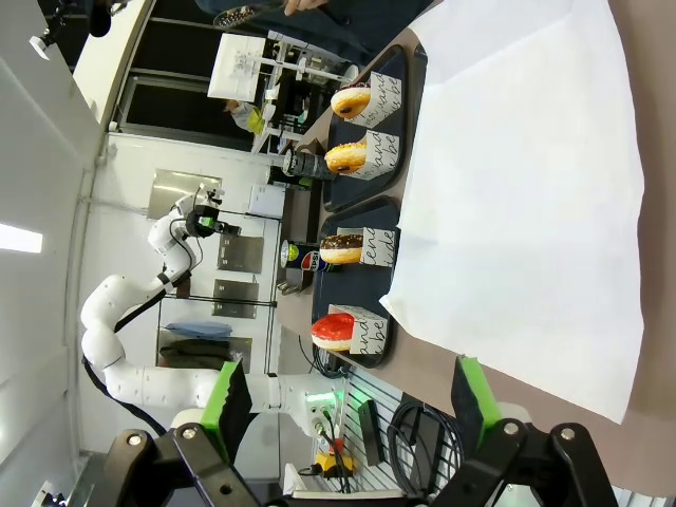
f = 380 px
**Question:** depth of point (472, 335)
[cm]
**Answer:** 36.1 centimetres

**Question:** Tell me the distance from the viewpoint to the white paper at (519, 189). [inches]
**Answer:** 12.9 inches

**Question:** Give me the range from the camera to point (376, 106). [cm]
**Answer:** 55.8 centimetres

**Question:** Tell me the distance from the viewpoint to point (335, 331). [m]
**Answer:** 0.545 metres

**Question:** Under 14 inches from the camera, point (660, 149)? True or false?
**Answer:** true

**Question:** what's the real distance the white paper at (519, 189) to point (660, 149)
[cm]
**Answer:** 14.6 centimetres

